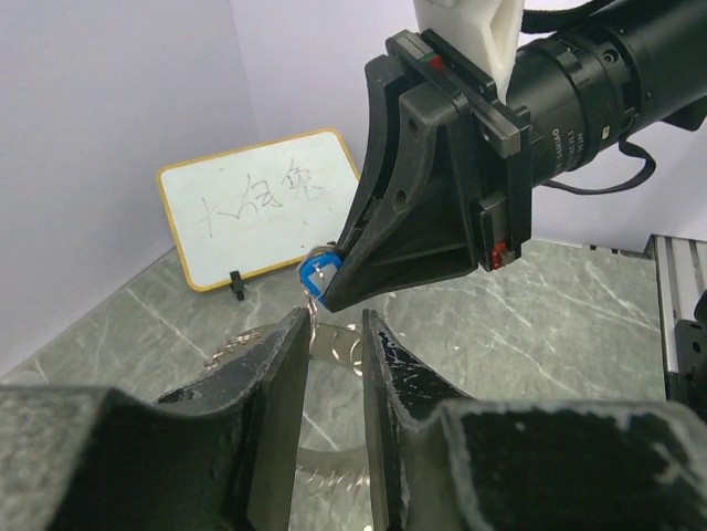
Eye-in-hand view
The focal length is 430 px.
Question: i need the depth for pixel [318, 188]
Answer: about 27.0 inches

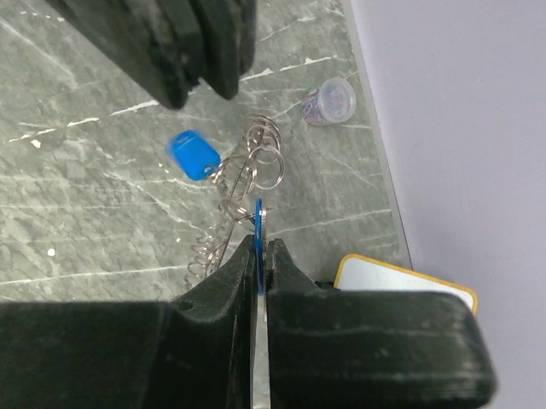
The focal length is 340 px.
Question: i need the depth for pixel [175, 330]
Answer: about 1.3 inches

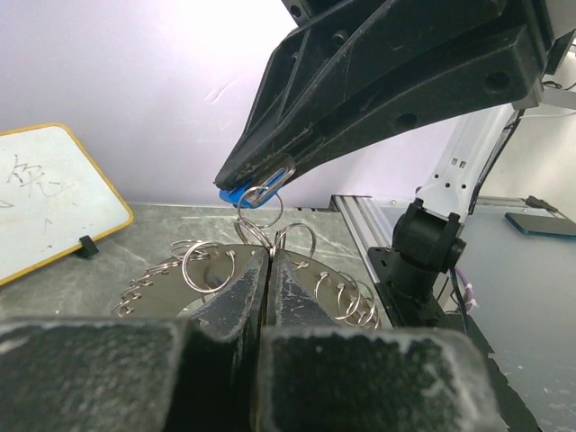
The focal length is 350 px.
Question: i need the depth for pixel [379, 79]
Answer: about 5.0 inches

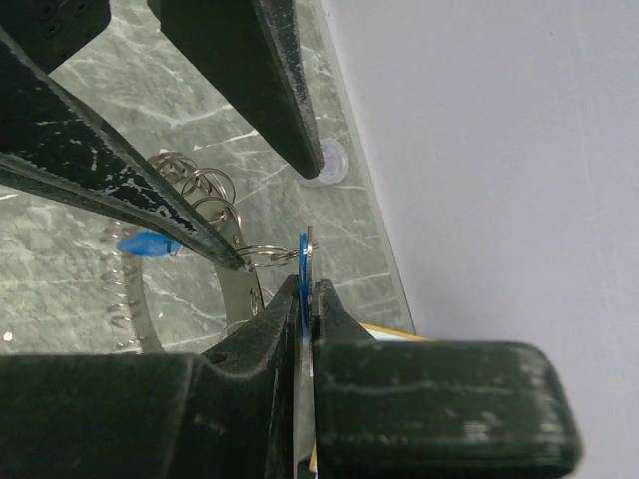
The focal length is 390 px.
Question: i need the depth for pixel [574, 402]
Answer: about 21.0 inches

